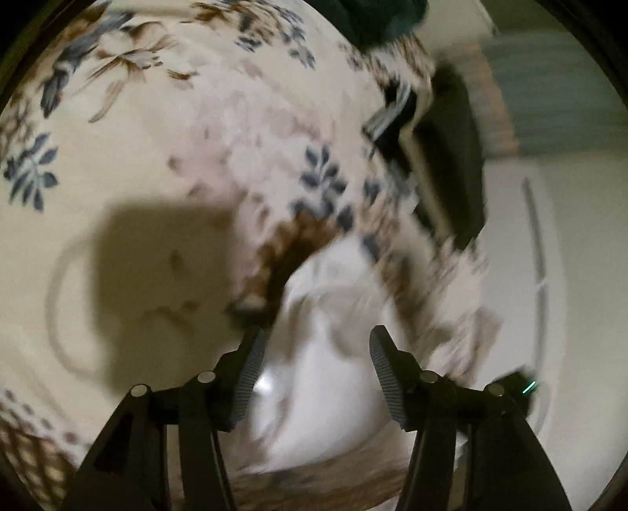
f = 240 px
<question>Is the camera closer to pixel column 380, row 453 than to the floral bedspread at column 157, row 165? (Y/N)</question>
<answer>N</answer>
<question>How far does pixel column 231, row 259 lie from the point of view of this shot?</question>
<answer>Depth: 17.6 cm.</answer>
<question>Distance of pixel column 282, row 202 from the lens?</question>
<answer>Roughly 21.3 cm from the viewpoint.</answer>
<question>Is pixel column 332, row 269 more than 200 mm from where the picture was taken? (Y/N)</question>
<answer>Y</answer>
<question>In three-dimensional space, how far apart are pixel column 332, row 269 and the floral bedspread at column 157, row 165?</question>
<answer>Somewhere around 18.6 cm.</answer>
